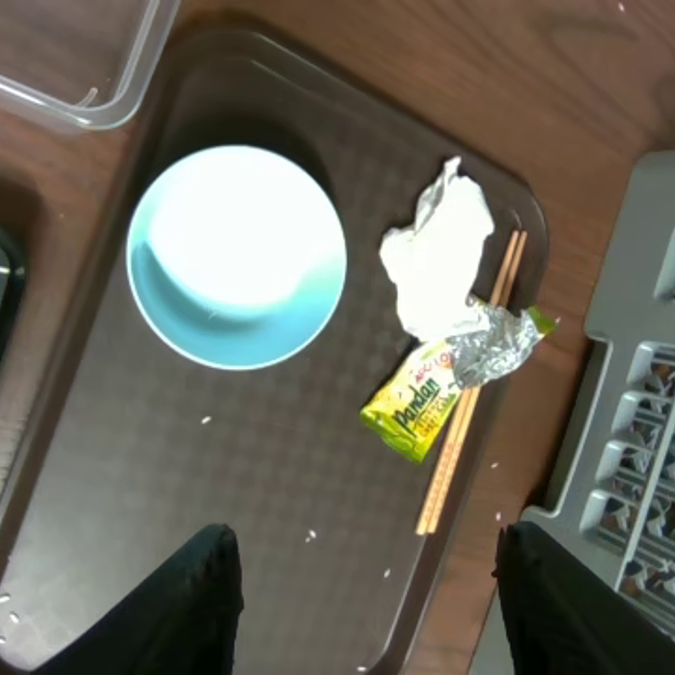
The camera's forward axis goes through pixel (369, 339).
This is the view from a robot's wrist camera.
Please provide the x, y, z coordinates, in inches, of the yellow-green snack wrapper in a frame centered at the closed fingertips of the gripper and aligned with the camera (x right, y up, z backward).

(1.0, -0.8, -13.4)

